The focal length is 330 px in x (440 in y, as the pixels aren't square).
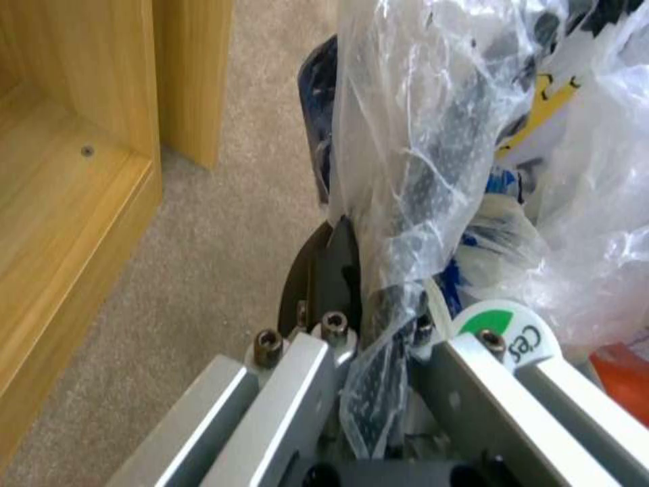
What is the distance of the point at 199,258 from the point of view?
0.501 meters

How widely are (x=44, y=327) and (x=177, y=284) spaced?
0.167 meters

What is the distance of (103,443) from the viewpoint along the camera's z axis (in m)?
0.376

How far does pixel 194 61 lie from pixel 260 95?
0.935 ft

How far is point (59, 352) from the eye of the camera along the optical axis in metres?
0.365

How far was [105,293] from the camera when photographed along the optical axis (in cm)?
43.0

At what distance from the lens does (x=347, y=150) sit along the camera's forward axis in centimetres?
13.4

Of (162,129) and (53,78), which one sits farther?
(162,129)

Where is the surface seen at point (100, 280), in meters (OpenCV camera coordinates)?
(-0.275, 0.031, 0.402)

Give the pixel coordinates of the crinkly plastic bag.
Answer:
(433, 155)

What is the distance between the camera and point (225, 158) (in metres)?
0.595

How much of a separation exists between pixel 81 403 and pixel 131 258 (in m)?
0.152

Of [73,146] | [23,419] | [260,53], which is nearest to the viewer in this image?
[23,419]

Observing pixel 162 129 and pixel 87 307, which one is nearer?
pixel 87 307

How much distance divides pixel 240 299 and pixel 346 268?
15.85 inches

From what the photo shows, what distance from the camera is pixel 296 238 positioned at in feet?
1.905

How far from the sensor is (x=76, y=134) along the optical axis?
410 mm

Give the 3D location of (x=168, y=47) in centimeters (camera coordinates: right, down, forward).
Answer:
(-20.3, -19.6, 42.7)
